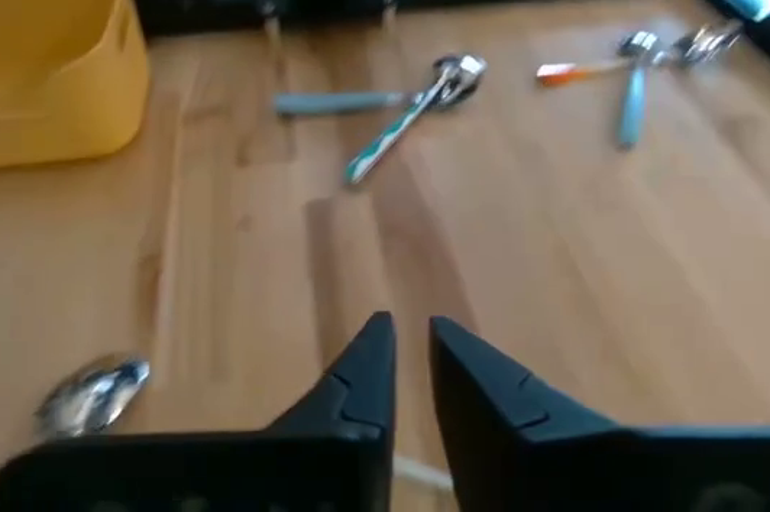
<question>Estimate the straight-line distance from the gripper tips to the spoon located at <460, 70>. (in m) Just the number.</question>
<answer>0.322</answer>
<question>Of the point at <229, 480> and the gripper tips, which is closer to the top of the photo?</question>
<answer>The gripper tips.</answer>
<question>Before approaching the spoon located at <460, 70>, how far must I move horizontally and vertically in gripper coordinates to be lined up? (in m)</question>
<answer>right 0.056, up 0.061</answer>
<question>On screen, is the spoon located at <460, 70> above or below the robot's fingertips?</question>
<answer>Above.</answer>
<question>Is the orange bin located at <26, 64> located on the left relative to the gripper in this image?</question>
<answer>Yep.</answer>
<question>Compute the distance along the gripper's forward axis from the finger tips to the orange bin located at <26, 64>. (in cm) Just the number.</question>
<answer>31.3</answer>
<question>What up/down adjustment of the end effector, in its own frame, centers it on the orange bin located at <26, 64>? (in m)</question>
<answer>up 0.067</answer>
